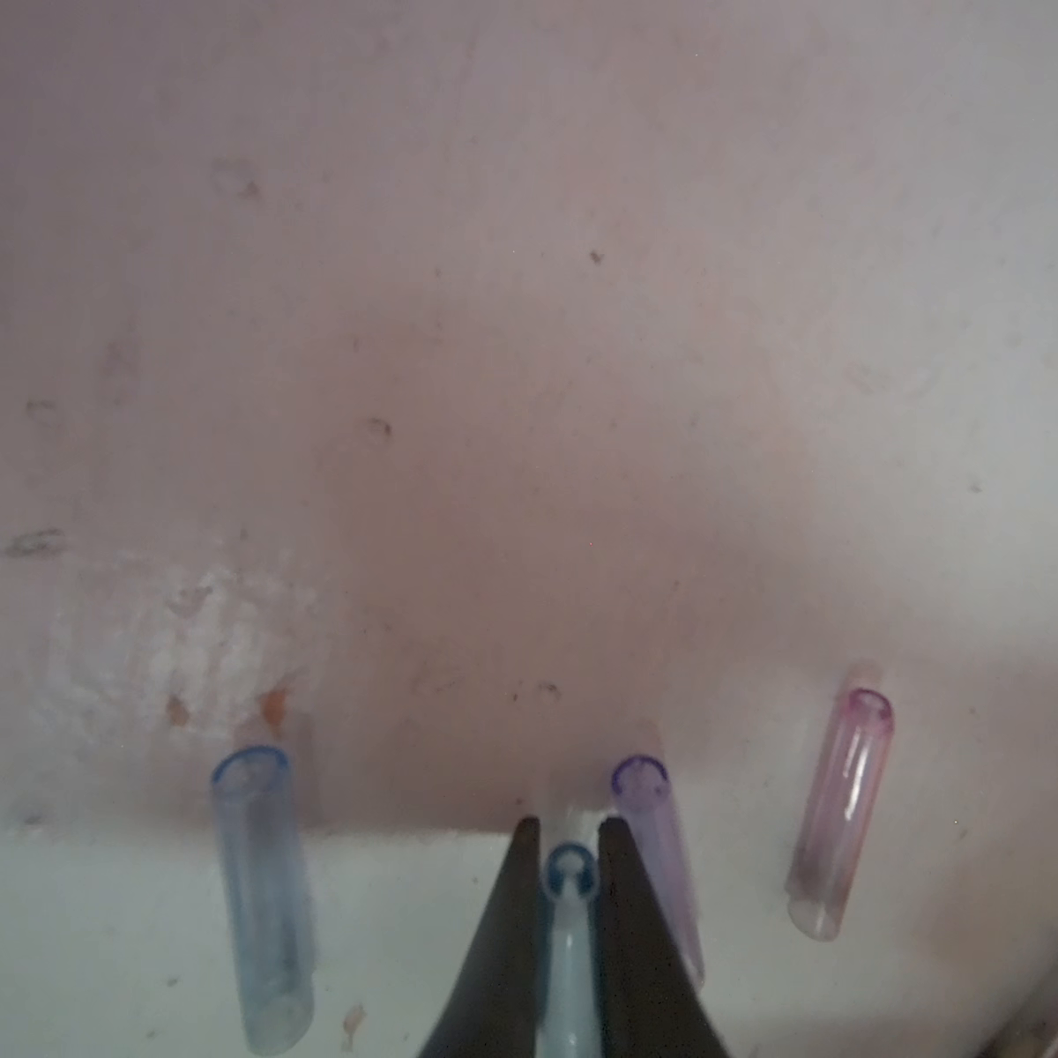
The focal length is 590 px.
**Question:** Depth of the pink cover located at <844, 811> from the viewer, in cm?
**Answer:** 12 cm

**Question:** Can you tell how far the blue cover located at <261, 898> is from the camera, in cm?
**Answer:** 9 cm

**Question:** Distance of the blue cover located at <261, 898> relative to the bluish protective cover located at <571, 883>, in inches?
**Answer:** 2 in

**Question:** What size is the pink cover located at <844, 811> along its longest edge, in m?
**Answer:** 0.05 m

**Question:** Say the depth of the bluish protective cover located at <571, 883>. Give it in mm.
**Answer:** 94 mm

